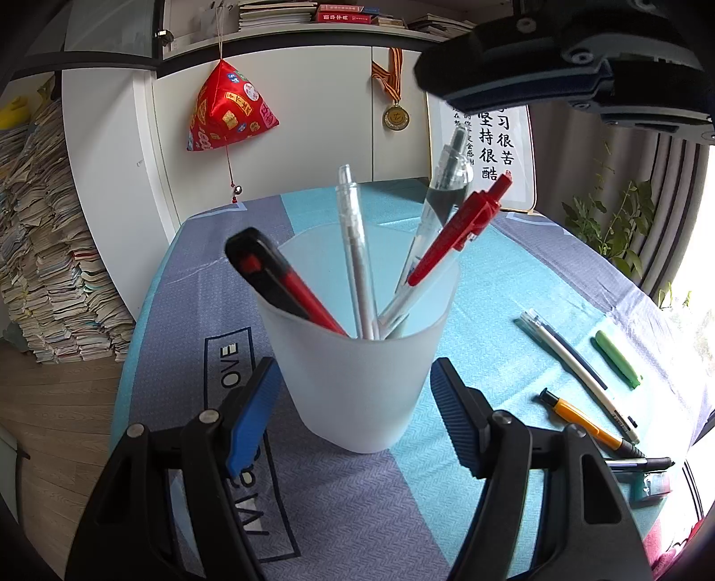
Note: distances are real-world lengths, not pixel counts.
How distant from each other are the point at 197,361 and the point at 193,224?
0.281 metres

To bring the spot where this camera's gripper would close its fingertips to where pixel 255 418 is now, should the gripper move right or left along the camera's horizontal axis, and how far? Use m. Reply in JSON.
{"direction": "left", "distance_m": 0.036}

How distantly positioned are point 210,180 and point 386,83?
0.476 m

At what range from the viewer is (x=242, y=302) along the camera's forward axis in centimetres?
22.1

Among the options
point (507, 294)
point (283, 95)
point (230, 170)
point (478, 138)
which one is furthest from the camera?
point (230, 170)

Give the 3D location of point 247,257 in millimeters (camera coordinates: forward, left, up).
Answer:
(75, 33, 10)

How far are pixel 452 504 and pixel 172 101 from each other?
2.487 feet

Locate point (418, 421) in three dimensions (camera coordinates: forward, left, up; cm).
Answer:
(14.1, -3.4, -7.4)

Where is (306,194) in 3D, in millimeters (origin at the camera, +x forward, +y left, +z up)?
(425, 87, 160)

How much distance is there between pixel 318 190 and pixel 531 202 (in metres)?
0.364

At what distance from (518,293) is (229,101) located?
20.25 inches

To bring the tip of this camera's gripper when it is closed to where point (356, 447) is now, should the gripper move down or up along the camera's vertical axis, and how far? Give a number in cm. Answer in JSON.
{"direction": "down", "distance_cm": 4.3}

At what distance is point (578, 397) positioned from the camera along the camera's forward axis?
5.40 inches

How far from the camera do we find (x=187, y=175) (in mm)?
512

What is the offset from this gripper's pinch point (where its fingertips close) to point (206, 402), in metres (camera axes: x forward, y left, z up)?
(0.015, 0.098, -0.035)

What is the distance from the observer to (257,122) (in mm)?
449

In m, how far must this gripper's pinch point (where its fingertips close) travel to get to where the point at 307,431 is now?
0.052

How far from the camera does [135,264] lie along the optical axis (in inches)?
20.79

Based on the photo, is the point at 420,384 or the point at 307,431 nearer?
the point at 420,384

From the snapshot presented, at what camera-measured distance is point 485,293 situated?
0.230 metres

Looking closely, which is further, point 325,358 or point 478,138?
point 478,138

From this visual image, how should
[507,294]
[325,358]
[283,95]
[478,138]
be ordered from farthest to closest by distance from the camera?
[283,95], [478,138], [507,294], [325,358]

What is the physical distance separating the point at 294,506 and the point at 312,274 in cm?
11.6

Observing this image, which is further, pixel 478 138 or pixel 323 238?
pixel 478 138

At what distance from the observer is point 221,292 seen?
231 mm

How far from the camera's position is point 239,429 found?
0.228ft

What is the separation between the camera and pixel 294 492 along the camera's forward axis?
107 mm
